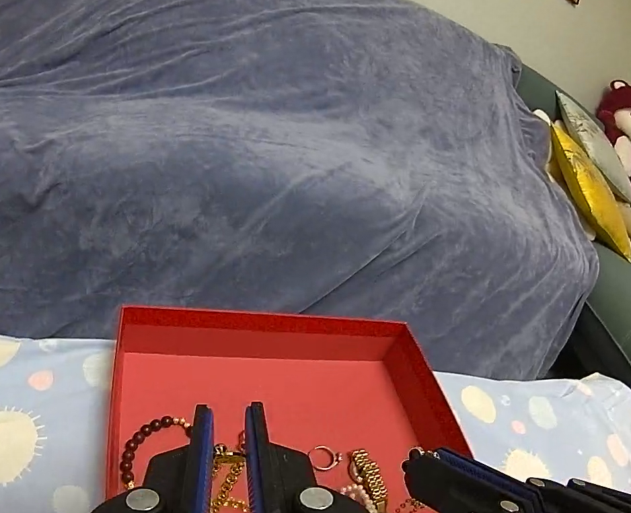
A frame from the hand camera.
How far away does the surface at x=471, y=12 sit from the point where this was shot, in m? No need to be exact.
1.36 m
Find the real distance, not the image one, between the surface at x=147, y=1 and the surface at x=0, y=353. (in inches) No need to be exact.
39 in
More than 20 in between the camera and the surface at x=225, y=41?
Yes
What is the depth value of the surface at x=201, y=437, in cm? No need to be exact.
9 cm
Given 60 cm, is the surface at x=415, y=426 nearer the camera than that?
Yes
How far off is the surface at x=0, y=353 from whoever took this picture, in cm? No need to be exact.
24 cm
